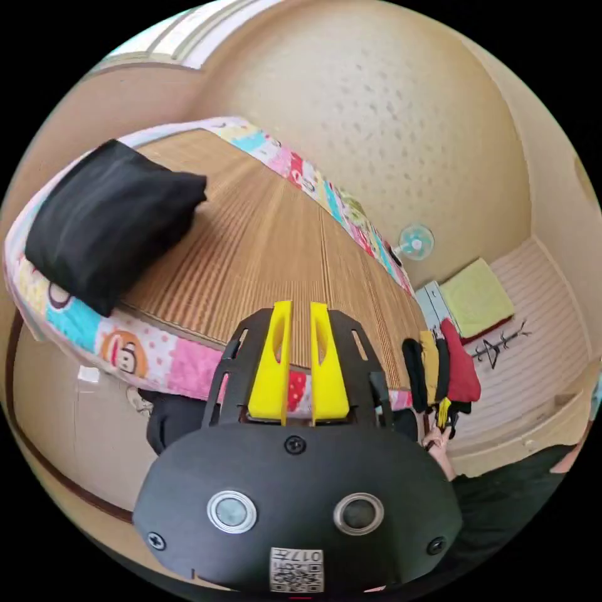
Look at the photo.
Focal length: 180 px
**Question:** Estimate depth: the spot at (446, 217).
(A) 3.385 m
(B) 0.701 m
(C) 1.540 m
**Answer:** (C)

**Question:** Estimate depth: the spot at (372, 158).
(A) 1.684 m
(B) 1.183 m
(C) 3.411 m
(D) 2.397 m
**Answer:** (B)

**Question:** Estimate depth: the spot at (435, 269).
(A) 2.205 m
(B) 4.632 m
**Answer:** (A)

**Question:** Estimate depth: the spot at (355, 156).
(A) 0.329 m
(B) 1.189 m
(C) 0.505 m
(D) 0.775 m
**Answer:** (B)

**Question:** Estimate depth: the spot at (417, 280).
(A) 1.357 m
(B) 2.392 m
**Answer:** (B)

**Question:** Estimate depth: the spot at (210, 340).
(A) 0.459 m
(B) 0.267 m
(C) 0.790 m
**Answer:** (B)

